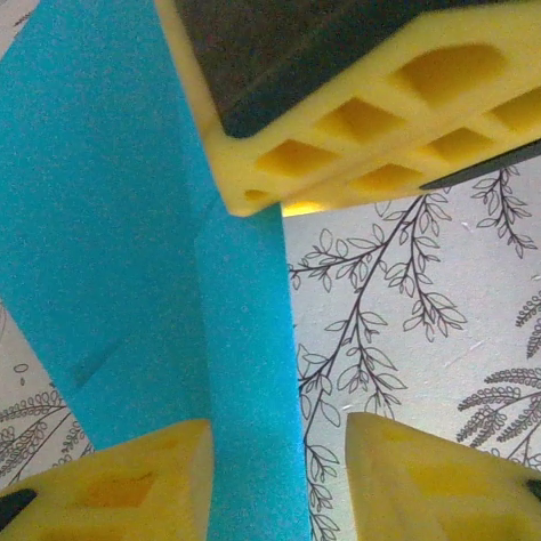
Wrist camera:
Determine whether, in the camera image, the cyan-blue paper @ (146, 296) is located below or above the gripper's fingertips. above
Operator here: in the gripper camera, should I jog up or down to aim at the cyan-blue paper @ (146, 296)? up
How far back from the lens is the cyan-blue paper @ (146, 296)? 12.1 cm
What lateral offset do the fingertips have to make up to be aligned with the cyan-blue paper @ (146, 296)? 3.6 cm to the left
